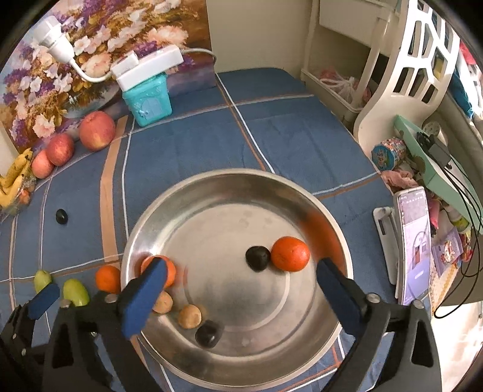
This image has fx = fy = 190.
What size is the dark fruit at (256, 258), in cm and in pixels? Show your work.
Real size: about 2.6 cm
Edges: (245, 258), (270, 258)
Apparent size = 270 - 245 = 25 px
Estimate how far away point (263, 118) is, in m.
0.29
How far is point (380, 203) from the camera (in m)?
0.22
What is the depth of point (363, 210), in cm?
21.9
